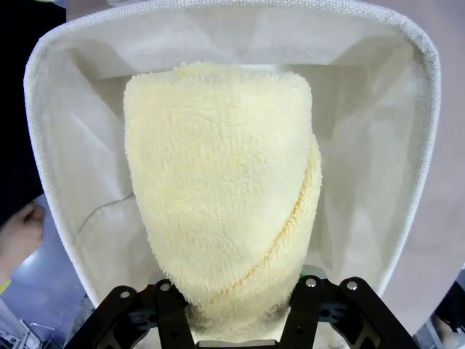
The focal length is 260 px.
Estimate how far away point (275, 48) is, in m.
0.14
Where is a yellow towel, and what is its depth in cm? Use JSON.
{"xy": [223, 154], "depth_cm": 7.8}
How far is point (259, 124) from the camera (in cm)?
7.6
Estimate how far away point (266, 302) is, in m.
0.10
